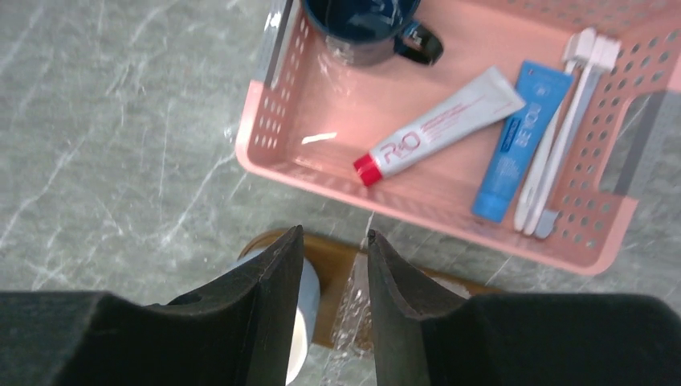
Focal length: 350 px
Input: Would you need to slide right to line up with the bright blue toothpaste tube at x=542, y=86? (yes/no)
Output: yes
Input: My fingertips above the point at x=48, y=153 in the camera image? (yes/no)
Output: no
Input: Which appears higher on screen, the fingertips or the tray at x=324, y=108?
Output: the tray at x=324, y=108
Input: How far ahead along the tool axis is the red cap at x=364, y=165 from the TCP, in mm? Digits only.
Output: 139
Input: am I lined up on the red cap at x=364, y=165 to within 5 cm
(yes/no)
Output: no
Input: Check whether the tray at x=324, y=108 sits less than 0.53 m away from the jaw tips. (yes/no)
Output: yes
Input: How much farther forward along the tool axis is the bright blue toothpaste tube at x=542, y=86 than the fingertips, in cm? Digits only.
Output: 19.3
